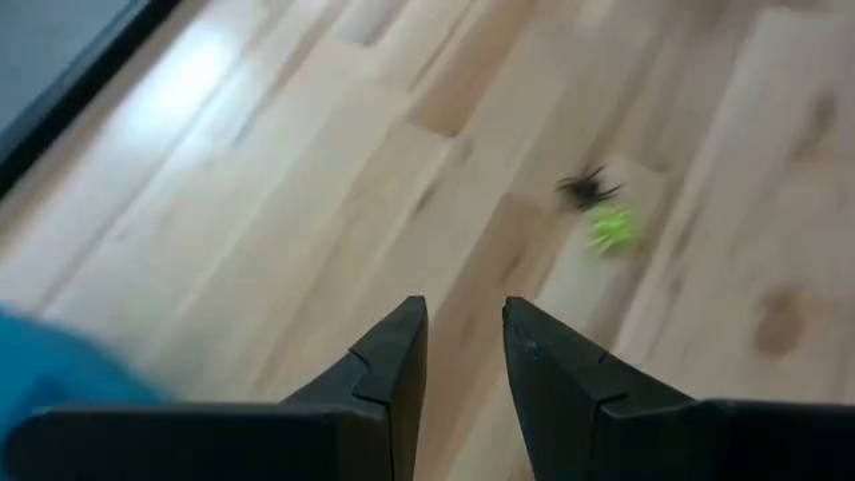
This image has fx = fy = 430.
How far ahead of your fingertips is the black spider seen at [580, 187], counting only the way the gripper faces? Use a full sentence.
Moving straight along its axis, the tool tip reaches the level of the black spider seen at [580, 187] after 15.1 centimeters.
What's the distance between the gripper's fingertips and the yellow-green plastic spider seen at [616, 233]? Use a full sentence.
The yellow-green plastic spider seen at [616, 233] sits 16.1 centimeters from the gripper's fingertips.
Is the black spider seen at [580, 187] positioned to the left or right of the gripper in this frame? Use a full sentence.
Aligning the TCP with the black spider seen at [580, 187] requires a shift to the right.
